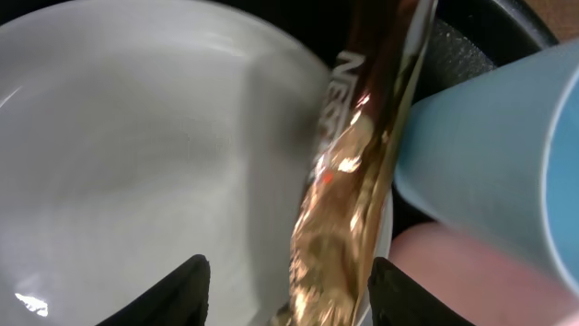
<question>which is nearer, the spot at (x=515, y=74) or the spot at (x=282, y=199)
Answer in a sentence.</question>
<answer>The spot at (x=515, y=74) is closer.</answer>
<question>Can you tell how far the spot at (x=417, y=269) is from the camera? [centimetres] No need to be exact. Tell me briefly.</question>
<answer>Close to 14 cm.</answer>
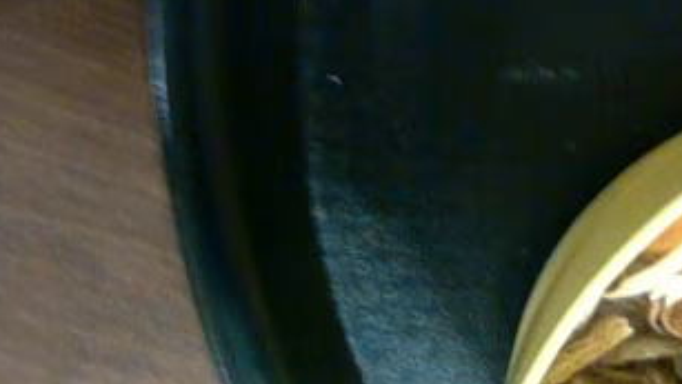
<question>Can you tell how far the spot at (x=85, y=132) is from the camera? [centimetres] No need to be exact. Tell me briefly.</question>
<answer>Close to 13 cm.</answer>
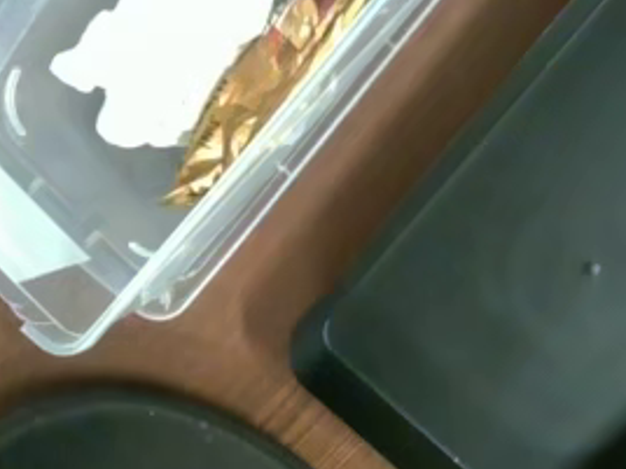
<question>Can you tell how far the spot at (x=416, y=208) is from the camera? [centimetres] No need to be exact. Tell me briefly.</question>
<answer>Close to 40 cm.</answer>
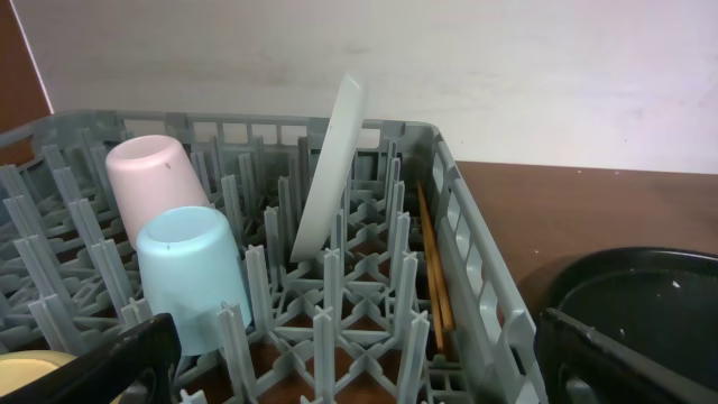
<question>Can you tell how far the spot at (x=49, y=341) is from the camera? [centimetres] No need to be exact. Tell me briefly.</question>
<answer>Close to 26 cm.</answer>
